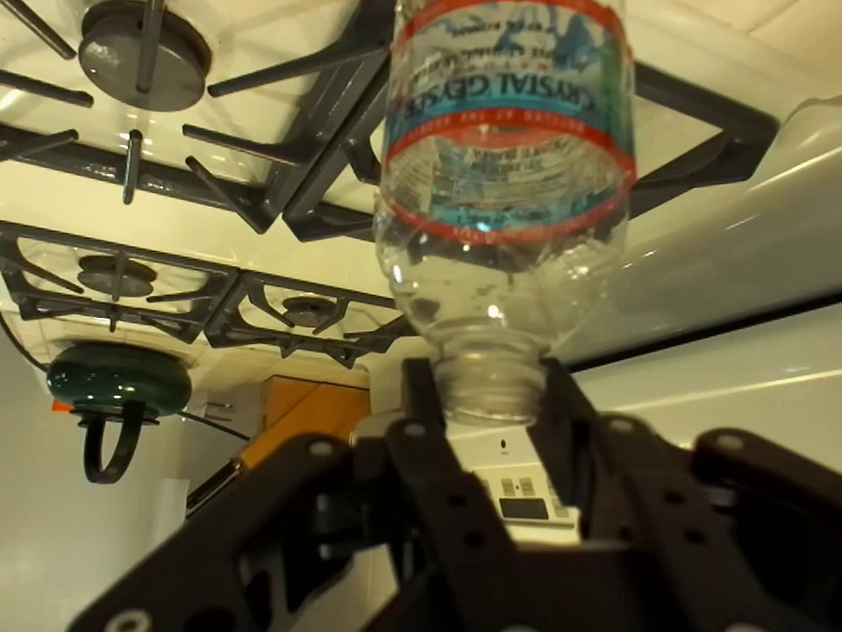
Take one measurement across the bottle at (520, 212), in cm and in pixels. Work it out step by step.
True size ≈ 5.9 cm
Opposite edges: (375, 212), (627, 212)
Size in pixels = 627 − 375 = 252 px
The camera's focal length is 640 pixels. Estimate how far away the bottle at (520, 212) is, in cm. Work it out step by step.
Depth = focal length × true size ÷ size in pixels = 640 × 5.9 ÷ 252 = 15.0 cm
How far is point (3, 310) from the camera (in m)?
0.858
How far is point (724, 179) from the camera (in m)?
0.379
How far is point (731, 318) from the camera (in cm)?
41.9
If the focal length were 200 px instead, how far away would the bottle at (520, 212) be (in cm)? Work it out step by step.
Depth = focal length × true size ÷ size in pixels = 200 × 5.9 ÷ 252 = 4.7 cm
